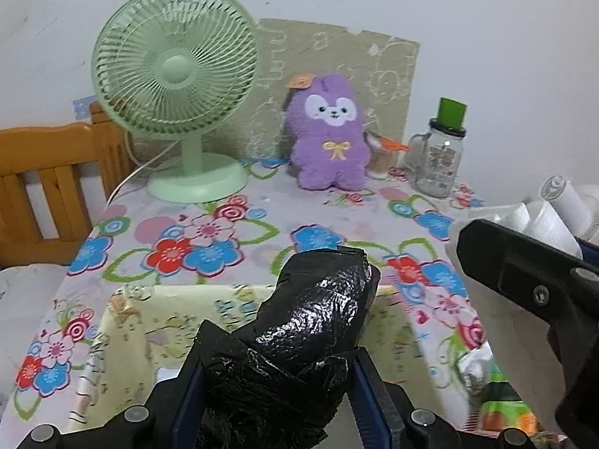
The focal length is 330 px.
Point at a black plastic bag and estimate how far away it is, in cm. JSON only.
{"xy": [277, 379], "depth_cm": 10.1}
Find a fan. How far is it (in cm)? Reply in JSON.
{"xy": [175, 55], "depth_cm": 31.1}
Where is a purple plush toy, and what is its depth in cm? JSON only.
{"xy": [330, 152], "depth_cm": 50.7}
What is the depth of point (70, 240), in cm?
68.1
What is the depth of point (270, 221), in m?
0.456
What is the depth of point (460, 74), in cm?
53.0
